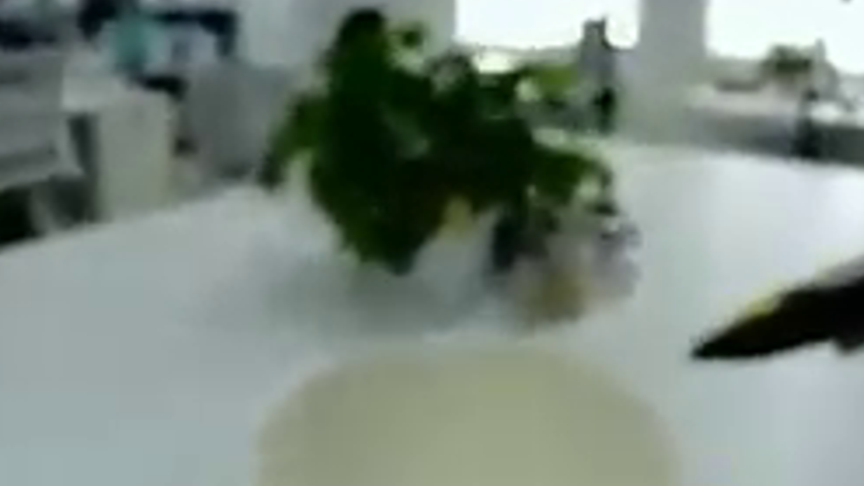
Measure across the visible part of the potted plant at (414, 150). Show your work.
True size ≈ 37.8 cm
Endpoints: (287, 113), (609, 208)
Size in the image = sqrt((609 - 287)^2 + (208 - 113)^2) = 336 px
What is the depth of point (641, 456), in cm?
10.2
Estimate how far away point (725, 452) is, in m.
0.546
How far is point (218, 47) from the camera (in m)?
5.856
